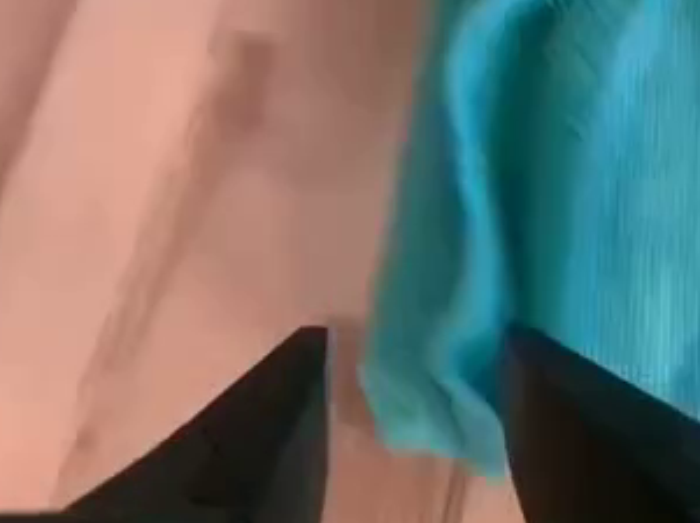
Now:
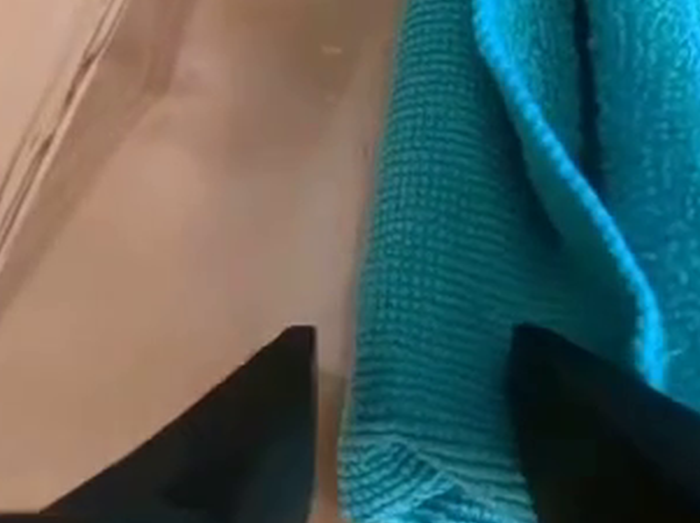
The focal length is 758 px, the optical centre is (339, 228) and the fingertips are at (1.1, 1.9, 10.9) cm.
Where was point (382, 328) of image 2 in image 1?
[402, 296]
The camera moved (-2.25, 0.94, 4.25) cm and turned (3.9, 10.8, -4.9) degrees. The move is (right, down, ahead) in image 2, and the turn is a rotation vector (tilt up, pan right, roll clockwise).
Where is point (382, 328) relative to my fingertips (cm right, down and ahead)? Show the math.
Match in image 1: (402, 296)
Lens distortion: small
With the camera's turn undone = (402, 296) rotated by (-3.9, -10.8, 4.9) degrees = (250, 348)
Parallax in x = 250 − 382 = -132 px
Pixels from centre = 250 − 339 = -89 px
Depth = (focal length × move right − pixels from centre × move ahead) ÷ parallax = (758 × (-2.25) − (-89) × 4.25) ÷ (-132) = (-1705.5 − (-378.25)) ÷ (-132) = -1327.25 ÷ (-132) = 10.1 cm
Right of the camera = (x − centre x) × depth ÷ focal length = (382 − 339) × 10.1 ÷ 758 = 0.6 cm
Down from the camera = (y − centre y) × depth ÷ focal length = (328 − 228) × 10.1 ÷ 758 = 1.3 cm
Offset = (right, down, depth) − fingertips = (0.6, 1.3, 10.1) − (1.1, 1.9, 10.9) = (-0.5, -0.6, -0.8) cm
Would closing now pinch that exact spot? yes
